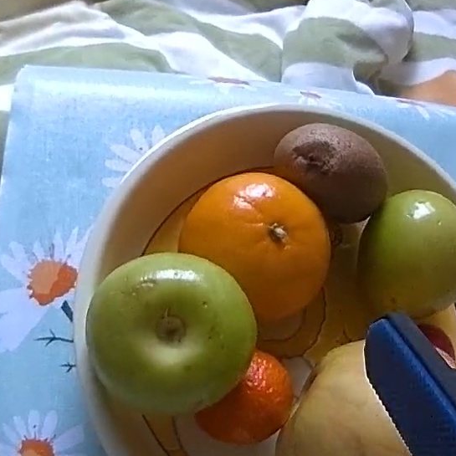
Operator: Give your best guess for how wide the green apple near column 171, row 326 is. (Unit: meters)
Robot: 0.050m
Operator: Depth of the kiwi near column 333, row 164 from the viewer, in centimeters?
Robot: 18.6cm
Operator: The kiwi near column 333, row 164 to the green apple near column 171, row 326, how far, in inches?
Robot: 3.6in
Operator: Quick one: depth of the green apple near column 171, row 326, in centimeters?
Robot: 13.8cm
